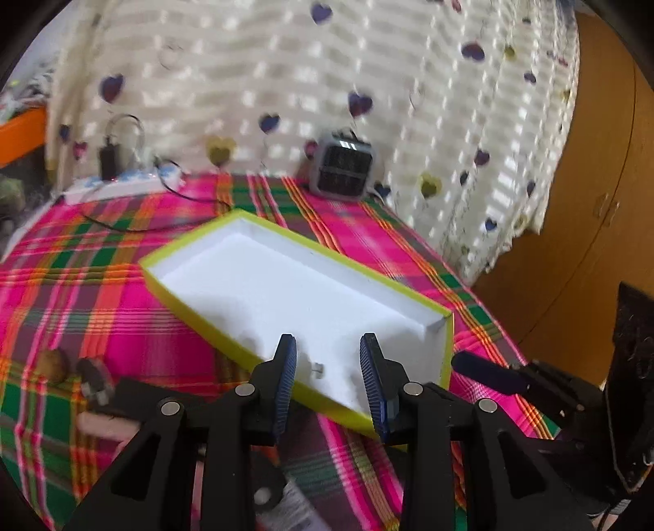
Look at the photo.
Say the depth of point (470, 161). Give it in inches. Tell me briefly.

About 22.1 inches.

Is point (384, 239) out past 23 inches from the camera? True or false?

false

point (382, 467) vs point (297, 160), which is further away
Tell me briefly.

Point (297, 160), by depth.

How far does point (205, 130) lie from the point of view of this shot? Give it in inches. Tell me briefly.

15.8 inches, roughly.

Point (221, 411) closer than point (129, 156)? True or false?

true

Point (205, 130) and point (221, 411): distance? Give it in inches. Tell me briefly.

Close to 20.5 inches.

